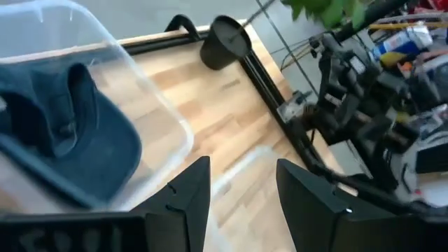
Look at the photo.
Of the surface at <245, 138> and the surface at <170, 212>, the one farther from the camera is the surface at <245, 138>.
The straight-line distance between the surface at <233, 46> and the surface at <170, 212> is 21.8 inches.
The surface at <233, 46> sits 22.1 inches from the camera.
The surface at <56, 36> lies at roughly 11.7 inches from the camera.
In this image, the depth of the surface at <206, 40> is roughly 22.7 inches.
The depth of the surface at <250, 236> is 19.6 inches.
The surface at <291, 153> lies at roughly 27.3 inches from the camera.
